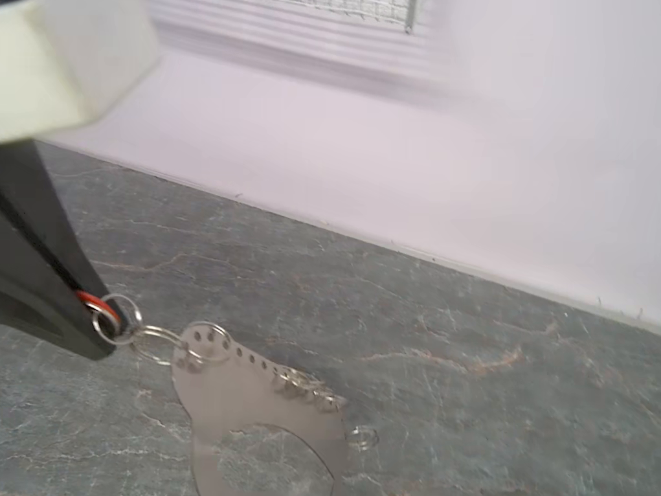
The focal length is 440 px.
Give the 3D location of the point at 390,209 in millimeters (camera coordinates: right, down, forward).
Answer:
(78, -46, 589)

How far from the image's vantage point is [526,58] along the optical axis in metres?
0.47

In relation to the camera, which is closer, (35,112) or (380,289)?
(35,112)

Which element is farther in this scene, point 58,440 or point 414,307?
point 414,307

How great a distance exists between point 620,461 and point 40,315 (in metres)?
0.45

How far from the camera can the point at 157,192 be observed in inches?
24.13

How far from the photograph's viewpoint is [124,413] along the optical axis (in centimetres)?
34.7

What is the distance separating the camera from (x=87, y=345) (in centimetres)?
15.2

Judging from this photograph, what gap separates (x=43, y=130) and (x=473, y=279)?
1.722ft

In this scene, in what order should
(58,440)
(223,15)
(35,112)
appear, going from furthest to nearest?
(223,15), (58,440), (35,112)

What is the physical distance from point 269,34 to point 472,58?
0.24m

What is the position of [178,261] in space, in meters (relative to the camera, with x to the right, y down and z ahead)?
(-0.178, 0.016, 0.504)

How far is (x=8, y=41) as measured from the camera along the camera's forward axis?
70mm

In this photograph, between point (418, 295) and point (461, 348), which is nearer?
point (461, 348)

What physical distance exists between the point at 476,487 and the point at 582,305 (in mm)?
298

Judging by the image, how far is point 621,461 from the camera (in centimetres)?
37.7

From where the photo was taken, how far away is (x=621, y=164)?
490 mm

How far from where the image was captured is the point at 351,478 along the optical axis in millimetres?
331

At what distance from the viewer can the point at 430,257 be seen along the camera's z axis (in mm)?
583

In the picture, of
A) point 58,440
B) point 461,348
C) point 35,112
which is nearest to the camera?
point 35,112

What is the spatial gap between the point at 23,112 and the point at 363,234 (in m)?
0.53

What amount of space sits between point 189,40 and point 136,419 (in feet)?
1.47

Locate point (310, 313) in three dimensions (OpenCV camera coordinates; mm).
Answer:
(-22, 67, 467)
